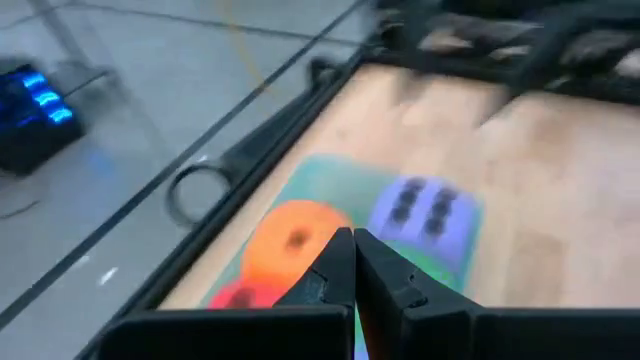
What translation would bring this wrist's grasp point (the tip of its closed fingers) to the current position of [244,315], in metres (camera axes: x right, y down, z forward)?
(-0.019, -0.005, -0.074)

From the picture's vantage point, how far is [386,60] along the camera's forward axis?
60.9 cm

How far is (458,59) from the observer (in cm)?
57.4

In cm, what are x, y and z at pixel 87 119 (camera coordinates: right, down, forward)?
(-162.4, -44.5, 221.3)

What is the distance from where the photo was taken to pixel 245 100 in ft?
7.238

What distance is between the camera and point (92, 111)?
2279mm

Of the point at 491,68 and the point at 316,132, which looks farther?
the point at 491,68

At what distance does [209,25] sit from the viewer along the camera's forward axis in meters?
3.195

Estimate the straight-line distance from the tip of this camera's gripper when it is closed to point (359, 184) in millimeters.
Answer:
225

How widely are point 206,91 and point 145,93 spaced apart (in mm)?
483

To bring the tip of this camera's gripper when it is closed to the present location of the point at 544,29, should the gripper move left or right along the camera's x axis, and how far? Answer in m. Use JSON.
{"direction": "right", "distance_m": 0.126}

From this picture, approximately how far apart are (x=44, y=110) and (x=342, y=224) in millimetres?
2404

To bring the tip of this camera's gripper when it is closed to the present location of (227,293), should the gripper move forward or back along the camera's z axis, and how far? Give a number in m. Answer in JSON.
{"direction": "forward", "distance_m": 0.133}

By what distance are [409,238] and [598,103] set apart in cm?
44.2

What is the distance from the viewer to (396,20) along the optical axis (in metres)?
0.253

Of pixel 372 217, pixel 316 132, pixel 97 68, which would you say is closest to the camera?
pixel 372 217

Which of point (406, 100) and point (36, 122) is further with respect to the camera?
point (36, 122)

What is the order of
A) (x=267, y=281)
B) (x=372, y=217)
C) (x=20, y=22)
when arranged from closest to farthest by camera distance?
(x=267, y=281) → (x=372, y=217) → (x=20, y=22)

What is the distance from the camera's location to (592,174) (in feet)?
1.287

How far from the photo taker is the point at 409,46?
0.231m

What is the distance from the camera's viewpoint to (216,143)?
192.0 cm

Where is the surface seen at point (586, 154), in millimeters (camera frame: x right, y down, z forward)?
(341, -38, 415)

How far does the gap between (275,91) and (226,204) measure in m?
2.000

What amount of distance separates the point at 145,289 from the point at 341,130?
12.76 inches

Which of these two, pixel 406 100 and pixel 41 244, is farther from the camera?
pixel 41 244

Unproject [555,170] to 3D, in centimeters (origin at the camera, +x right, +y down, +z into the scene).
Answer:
(29.1, -1.7, 40.1)

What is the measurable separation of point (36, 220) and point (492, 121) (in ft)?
6.803
